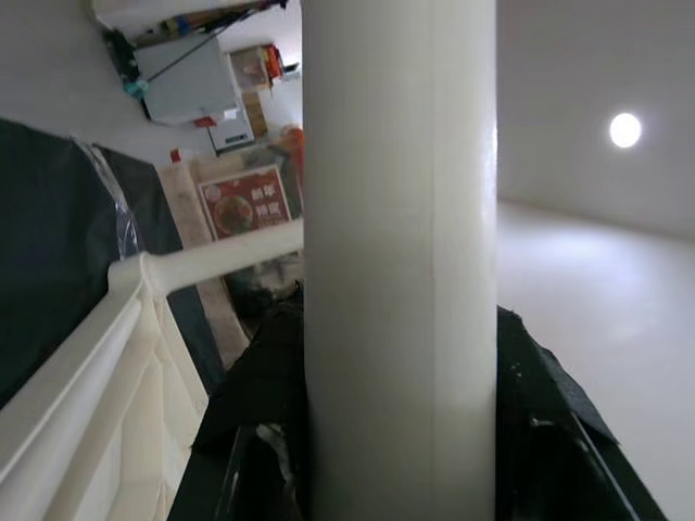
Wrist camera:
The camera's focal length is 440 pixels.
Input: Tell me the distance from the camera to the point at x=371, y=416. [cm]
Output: 6.0 cm
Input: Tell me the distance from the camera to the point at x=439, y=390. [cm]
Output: 5.9 cm
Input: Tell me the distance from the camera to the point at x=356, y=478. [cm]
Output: 6.1 cm
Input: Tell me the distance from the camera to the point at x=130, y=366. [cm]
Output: 35.5 cm
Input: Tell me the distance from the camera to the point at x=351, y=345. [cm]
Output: 6.0 cm
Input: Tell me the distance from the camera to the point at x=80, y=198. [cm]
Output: 37.6 cm
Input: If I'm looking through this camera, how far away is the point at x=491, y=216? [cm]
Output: 6.5 cm
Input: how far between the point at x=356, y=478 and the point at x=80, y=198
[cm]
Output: 40.0 cm
